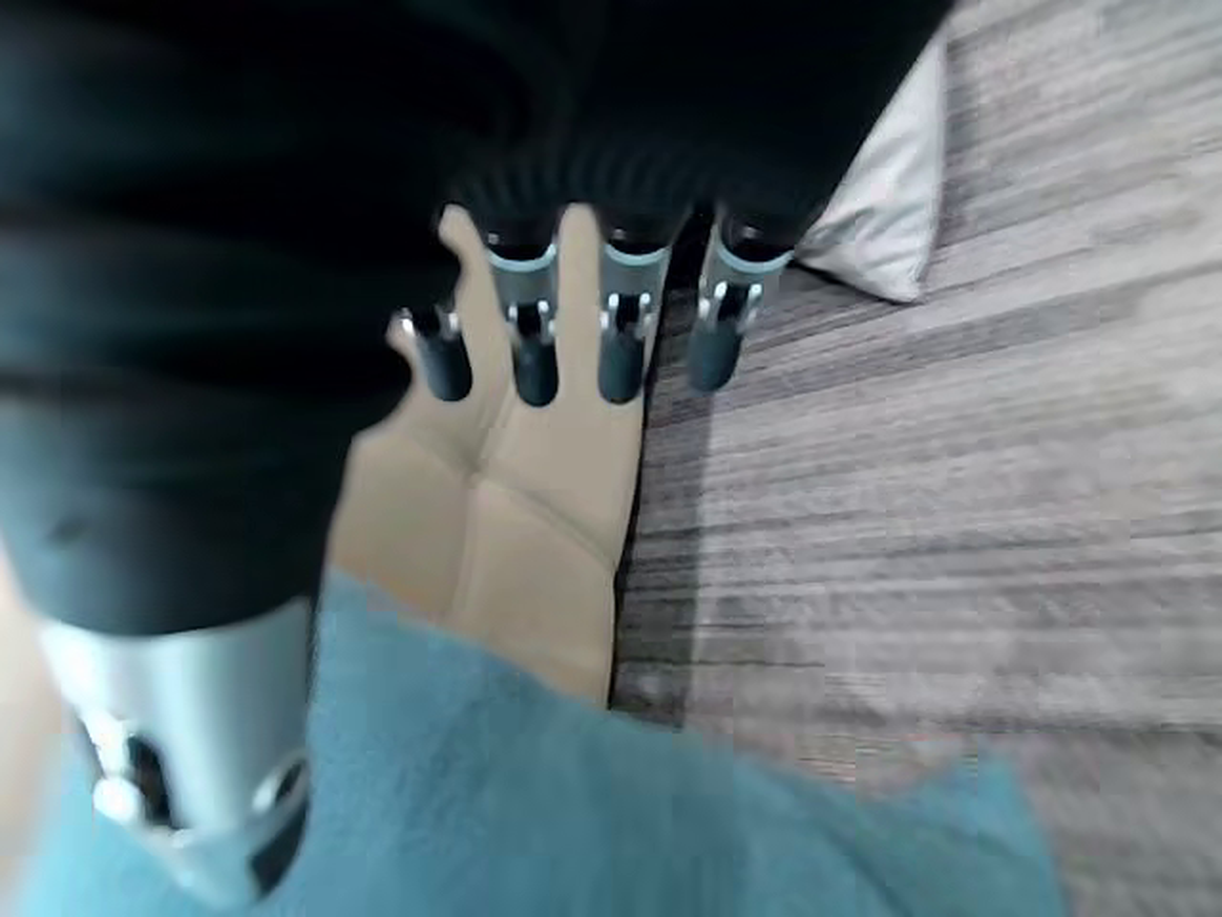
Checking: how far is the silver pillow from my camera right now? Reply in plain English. The distance between the lens and the silver pillow is 0.529 m.
